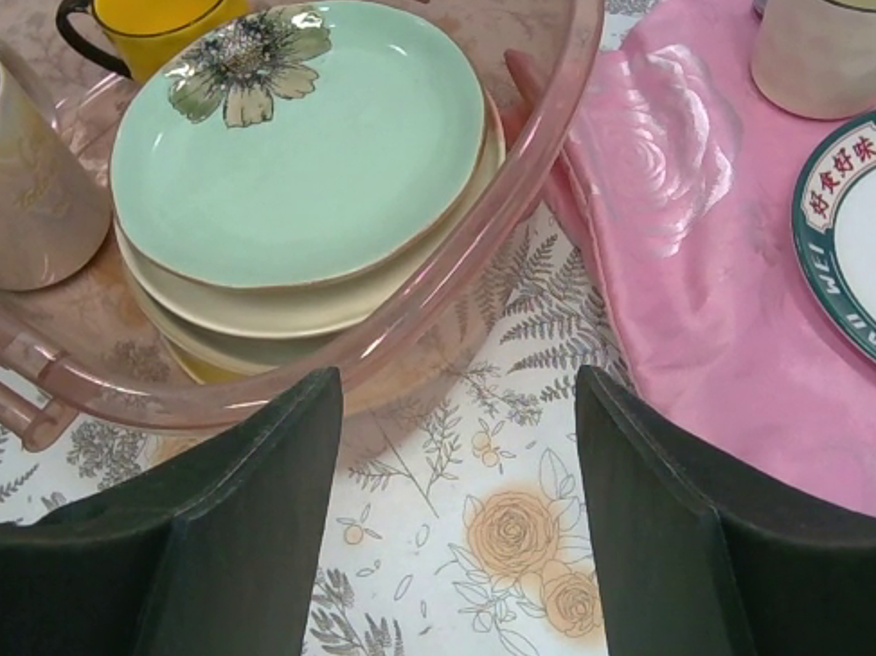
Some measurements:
To push the pink cloth at (x=671, y=186) off the nearer of the photo's left and right edges, which side of it do I poke, right or left? Answer: Left
Would swinging the camera left bring the pink cloth at (x=671, y=186) closer to the middle of the image? Answer: No
